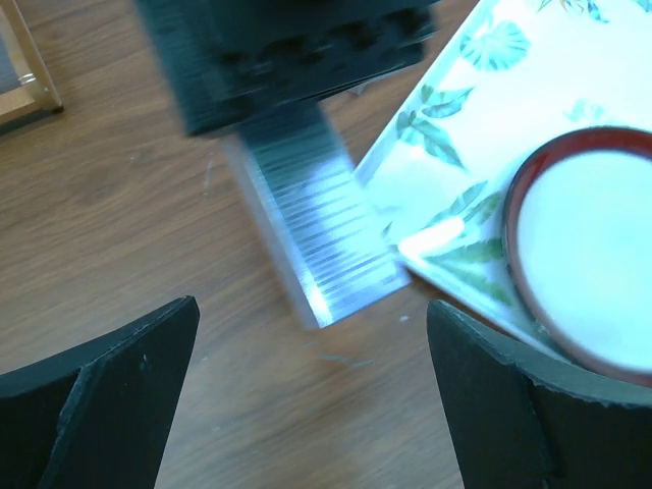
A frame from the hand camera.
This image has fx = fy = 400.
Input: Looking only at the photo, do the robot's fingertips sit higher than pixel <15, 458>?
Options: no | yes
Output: yes
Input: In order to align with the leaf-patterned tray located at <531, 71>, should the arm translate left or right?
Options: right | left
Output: right
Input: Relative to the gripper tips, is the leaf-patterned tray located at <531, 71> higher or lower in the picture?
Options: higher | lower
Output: higher
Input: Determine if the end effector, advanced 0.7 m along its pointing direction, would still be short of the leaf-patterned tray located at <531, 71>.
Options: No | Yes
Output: No
